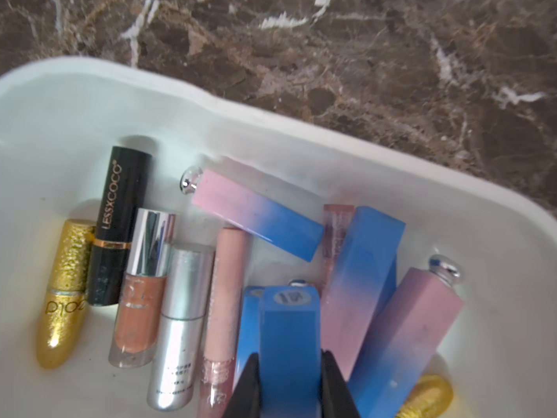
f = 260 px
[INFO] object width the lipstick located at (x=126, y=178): 18 mm
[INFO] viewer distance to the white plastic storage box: 115 mm
